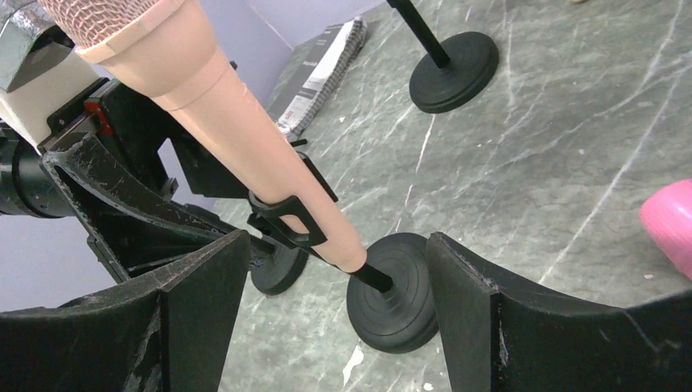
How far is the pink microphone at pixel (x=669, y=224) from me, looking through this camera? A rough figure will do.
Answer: approximately 20 cm
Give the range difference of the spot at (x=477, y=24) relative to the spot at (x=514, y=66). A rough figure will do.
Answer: approximately 7 cm
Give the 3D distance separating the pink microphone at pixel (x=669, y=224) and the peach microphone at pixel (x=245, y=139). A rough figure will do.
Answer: approximately 23 cm
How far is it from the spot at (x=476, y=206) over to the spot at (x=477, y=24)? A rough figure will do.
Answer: approximately 26 cm
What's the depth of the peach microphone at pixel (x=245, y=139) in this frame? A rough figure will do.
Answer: approximately 17 cm
